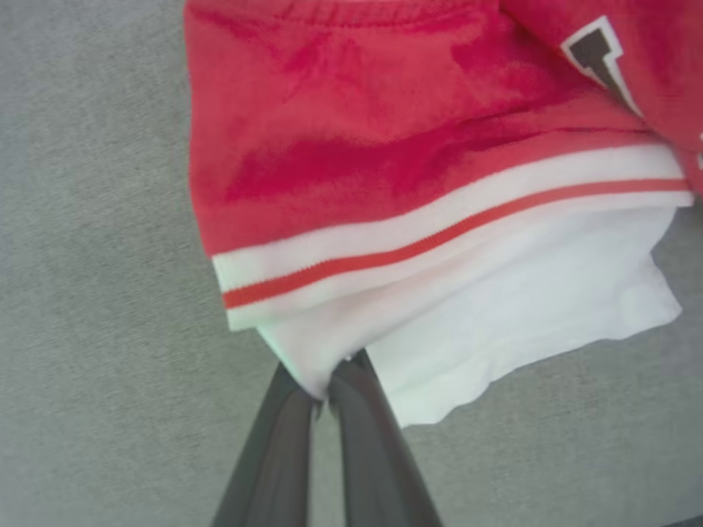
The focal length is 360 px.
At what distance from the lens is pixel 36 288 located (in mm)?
160

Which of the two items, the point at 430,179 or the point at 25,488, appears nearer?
the point at 430,179

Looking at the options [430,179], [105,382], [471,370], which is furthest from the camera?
[105,382]

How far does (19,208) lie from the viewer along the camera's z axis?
15.5 cm

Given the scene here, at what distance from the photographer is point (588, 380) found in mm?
151

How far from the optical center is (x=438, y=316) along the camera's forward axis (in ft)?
0.42

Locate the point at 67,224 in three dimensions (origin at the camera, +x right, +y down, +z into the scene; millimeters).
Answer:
(-127, -18, 153)

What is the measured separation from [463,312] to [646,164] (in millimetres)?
74

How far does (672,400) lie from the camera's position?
0.500ft

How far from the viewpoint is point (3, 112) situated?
15.0 centimetres

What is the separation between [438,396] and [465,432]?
0.109ft

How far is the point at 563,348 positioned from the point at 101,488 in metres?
0.23

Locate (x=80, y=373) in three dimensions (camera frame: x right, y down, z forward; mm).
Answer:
(-129, 53, 164)

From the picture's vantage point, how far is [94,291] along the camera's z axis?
15.6 centimetres

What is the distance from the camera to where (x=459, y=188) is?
11.5 centimetres

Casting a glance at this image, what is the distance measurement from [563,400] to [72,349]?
0.22 meters

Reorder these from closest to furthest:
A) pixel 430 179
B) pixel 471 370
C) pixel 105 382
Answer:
1. pixel 430 179
2. pixel 471 370
3. pixel 105 382

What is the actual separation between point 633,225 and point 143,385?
20.6 centimetres

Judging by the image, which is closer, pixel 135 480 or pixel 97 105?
pixel 97 105

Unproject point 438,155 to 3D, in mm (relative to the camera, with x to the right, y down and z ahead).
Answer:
(28, -35, 117)

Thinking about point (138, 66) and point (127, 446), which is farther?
point (127, 446)

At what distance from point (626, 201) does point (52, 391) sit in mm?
256

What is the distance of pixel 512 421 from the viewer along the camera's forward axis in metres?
0.16
